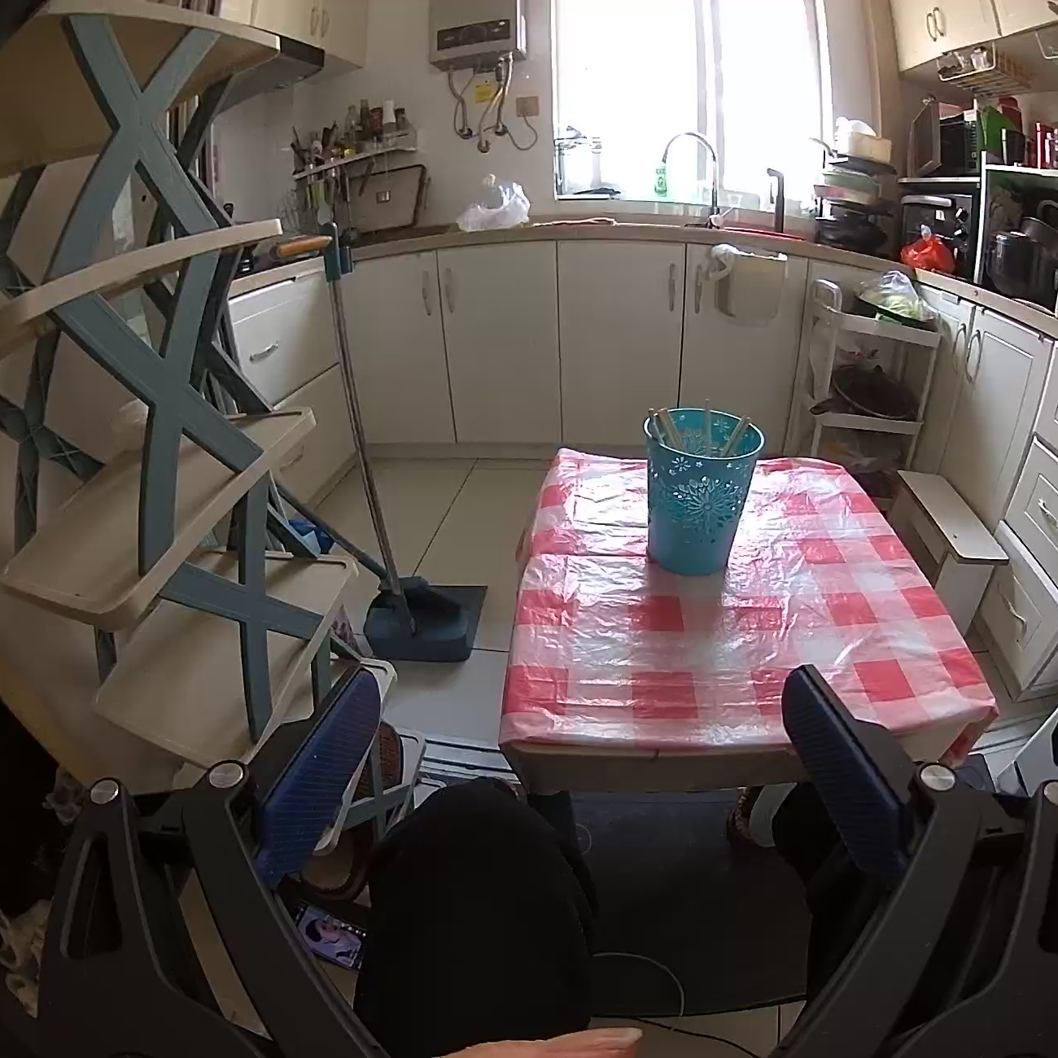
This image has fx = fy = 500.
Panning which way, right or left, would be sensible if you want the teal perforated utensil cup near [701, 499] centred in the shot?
right

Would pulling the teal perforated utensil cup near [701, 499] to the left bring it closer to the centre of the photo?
yes

